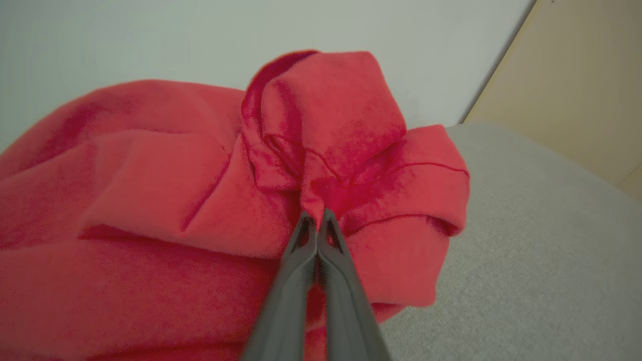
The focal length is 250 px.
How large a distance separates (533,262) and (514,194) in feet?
0.439

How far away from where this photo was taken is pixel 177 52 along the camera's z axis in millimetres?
342

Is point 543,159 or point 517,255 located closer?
point 517,255

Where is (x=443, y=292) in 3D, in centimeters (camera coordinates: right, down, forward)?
(9.4, 7.0, 18.4)

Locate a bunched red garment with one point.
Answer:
(175,200)

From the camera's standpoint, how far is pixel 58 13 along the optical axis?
25.2 cm

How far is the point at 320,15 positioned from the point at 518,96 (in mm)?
769

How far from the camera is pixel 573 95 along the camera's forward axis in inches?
26.97

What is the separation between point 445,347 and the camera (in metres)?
0.152

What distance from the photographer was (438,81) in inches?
27.01

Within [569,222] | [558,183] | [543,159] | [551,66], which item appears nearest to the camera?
[569,222]

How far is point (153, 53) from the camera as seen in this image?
1.073ft

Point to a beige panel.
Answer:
(577, 85)

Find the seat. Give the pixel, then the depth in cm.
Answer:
(541, 261), 23.4 cm

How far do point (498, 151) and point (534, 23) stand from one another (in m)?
0.653

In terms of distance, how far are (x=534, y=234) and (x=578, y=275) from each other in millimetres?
54

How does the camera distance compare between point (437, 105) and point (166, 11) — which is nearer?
point (166, 11)

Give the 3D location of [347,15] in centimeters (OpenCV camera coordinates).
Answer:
(5.0, -33.1, 43.4)

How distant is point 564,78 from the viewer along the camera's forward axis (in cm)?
69.7

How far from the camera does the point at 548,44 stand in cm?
71.4
